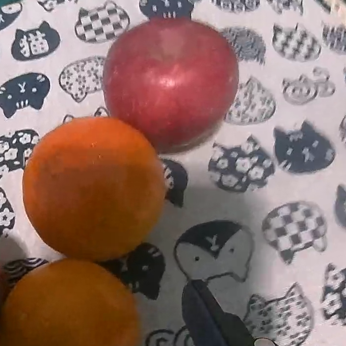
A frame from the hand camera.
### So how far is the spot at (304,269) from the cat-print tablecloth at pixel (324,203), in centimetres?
approx. 4.1 centimetres

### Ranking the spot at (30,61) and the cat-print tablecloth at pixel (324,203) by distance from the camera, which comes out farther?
the spot at (30,61)

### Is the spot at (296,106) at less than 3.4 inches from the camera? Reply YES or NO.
NO

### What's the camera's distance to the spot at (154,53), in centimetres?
approx. 13.5 centimetres

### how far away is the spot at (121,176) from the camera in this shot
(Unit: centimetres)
approx. 11.5 centimetres

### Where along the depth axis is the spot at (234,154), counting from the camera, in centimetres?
approx. 18.0 centimetres

